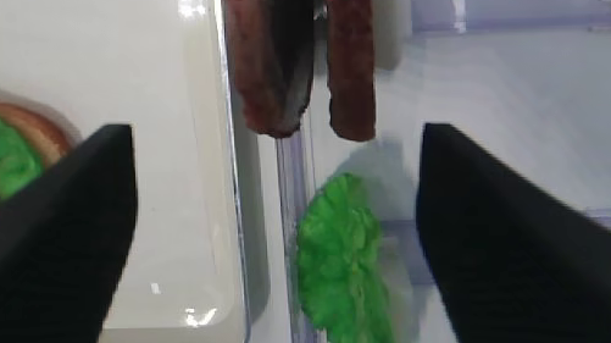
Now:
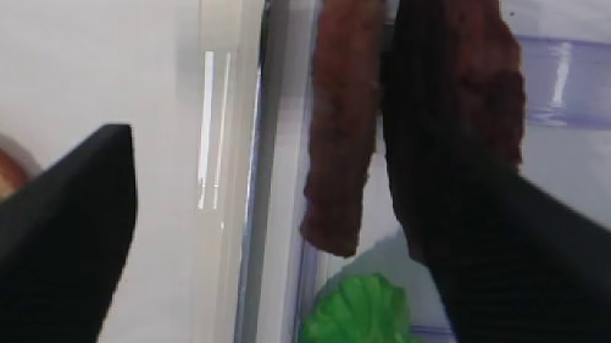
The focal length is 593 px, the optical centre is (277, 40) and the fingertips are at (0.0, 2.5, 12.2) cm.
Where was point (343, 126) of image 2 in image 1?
[243, 30]
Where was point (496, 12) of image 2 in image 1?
out of view
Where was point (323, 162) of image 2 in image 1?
[237, 61]
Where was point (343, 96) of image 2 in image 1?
[240, 7]
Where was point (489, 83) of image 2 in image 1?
out of view
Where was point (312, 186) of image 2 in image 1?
[235, 80]
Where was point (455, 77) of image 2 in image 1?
out of view
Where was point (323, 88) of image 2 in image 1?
[228, 4]
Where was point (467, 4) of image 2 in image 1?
out of view
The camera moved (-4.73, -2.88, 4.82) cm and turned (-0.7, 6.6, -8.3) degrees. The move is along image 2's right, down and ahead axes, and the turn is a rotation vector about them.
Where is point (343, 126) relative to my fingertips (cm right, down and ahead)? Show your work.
Same point in image 1: (243, 30)
Lens distortion: small
Corrected for the turn = (243, 30) rotated by (0.7, -6.6, 8.3) degrees = (176, 13)
Shift in x = 176 - 343 = -167 px
Pixels from centre = 176 - 277 = -101 px
Depth = (focal length * move right - pixels from centre * move ahead) / shift = (593 * (-4.73) - (-101) * 4.82) / (-167) = (-2804.89 - (-486.82)) / (-167) = -2318.07 / (-167) = 13.9 cm
Right of the camera = (x - centre x) * depth / focal length = (343 - 277) * 13.9 / 593 = 1.5 cm
Down from the camera = (y - centre y) * depth / focal length = (126 - 40) * 13.9 / 593 = 2.0 cm
From the fingertips = (right, down, depth) - fingertips = (1.5, 2.0, 13.9) - (0.0, 2.5, 12.2) = (1.5, -0.5, 1.7) cm
Between the fingers? no
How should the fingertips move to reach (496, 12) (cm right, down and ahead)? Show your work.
Same point in image 1: out of view, so can't triangulate
Depth by eye: about 14.7 cm
Right of the camera = (x - centre x) * depth / focal length = (496 - 277) * 14.7 / 593 = 5.4 cm
Down from the camera = (y - centre y) * depth / focal length = (12 - 40) * 14.7 / 593 = -0.7 cm
From the fingertips = (right, down, depth) - fingertips = (5.4, -0.7, 14.7) - (0.0, 2.5, 12.2) = (5.4, -3.2, 2.5) cm
Between the fingers? no
